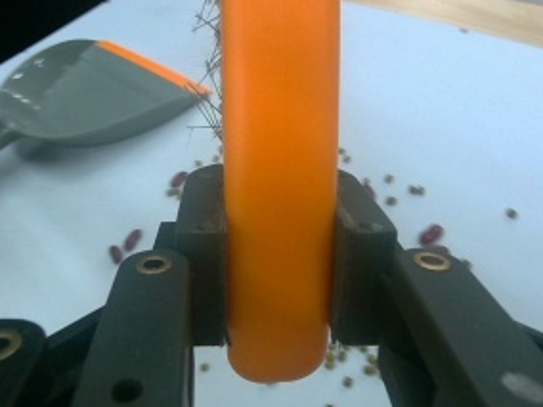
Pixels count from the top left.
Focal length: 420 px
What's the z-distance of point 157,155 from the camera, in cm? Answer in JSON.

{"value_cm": 33.2}

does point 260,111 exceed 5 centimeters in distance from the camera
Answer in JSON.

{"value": true}

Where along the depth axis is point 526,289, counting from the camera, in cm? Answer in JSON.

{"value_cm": 23.6}

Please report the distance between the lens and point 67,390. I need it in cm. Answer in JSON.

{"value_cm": 6.1}

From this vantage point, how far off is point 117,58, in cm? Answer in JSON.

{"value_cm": 42.1}

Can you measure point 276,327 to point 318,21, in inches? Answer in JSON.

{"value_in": 2.3}

